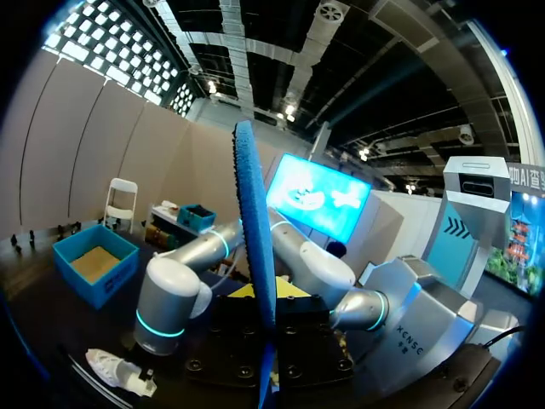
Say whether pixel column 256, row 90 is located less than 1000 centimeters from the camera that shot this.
Yes.
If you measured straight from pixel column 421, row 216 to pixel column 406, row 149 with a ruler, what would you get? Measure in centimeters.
I get 475.9 centimeters.
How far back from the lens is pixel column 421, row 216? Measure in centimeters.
Estimated at 215.7 centimeters.
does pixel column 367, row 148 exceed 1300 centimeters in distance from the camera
No.
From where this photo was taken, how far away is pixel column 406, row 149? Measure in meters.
It's roughly 5.189 meters from the lens.
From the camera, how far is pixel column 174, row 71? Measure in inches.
193.9 inches, roughly.
